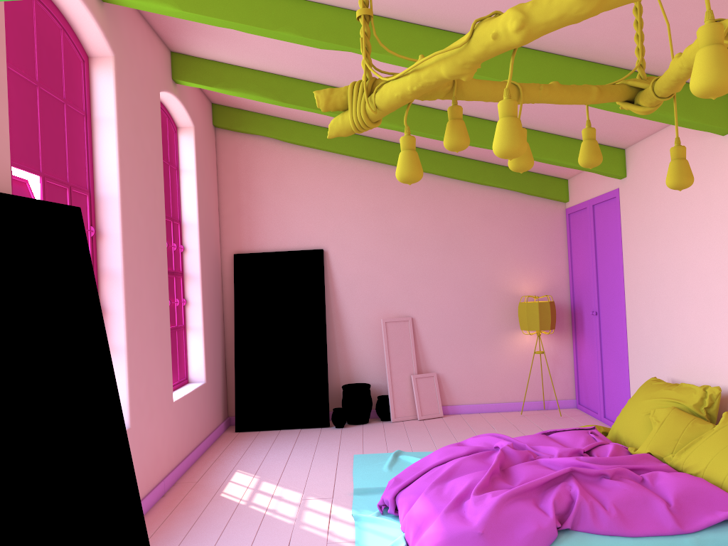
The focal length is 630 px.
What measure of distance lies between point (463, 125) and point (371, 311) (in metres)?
5.82

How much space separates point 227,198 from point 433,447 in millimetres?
4073

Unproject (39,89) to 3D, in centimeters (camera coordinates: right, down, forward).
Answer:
(-207, -122, 403)

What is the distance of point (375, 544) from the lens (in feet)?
13.4

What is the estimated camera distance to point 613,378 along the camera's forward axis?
691cm

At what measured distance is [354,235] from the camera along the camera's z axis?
8.14 m

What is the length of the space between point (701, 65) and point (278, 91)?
5254 millimetres

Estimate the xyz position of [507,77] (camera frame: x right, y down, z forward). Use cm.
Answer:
(102, -144, 447)

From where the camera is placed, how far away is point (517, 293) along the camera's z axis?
8.15 meters

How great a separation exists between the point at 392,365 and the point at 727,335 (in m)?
4.05

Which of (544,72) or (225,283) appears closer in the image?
(544,72)

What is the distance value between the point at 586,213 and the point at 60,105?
569cm

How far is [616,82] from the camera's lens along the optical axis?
273 cm

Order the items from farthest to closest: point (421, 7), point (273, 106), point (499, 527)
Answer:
1. point (273, 106)
2. point (421, 7)
3. point (499, 527)

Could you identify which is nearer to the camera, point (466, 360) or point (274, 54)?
point (274, 54)

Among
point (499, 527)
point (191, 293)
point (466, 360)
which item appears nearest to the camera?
point (499, 527)

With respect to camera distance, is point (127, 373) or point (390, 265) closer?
point (127, 373)

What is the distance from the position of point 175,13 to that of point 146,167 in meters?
1.38

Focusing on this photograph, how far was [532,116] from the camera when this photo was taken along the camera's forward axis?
593cm

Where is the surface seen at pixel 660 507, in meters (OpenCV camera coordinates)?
(1.72, 1.32, 3.66)

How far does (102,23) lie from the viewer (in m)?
4.57

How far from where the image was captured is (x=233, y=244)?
8135 millimetres

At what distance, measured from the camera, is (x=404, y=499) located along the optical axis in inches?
174
